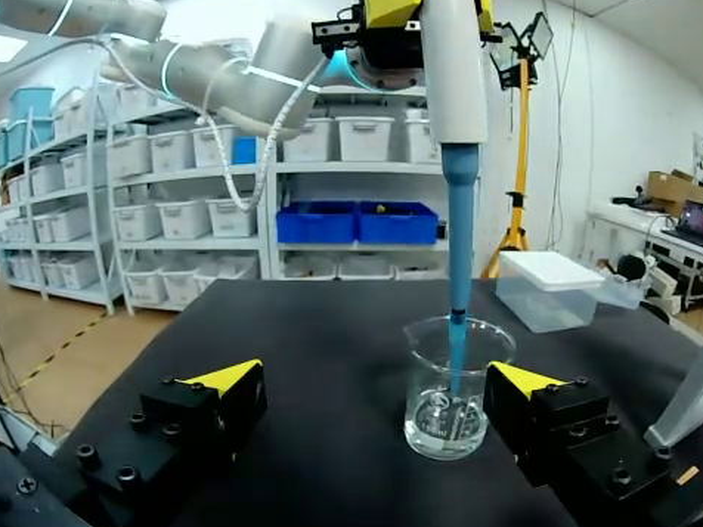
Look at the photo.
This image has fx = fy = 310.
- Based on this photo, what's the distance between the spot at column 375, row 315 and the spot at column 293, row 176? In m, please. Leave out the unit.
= 1.85
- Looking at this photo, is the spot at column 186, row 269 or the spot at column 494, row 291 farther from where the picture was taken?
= spot at column 186, row 269
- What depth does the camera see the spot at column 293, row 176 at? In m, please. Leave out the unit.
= 2.05
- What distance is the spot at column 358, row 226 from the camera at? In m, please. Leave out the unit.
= 1.61
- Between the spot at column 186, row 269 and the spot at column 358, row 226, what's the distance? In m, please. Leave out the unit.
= 1.11
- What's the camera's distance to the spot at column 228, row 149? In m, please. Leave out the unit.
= 1.57
